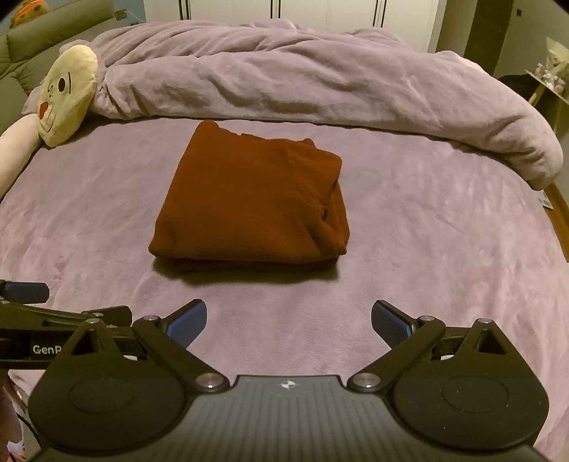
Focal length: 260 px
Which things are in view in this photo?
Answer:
The photo shows a bed with a bunched-up duvet, a folded brown fabric item, a yellow plush item with a face, cushions, and black gripper parts.
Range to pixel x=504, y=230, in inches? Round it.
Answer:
14
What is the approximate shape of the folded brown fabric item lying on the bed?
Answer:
The folded brown fabric item is roughly rectangular, with uneven edges.
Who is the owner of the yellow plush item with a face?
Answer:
The photo does not show who owns the yellow plush item, so this cannot be determined.
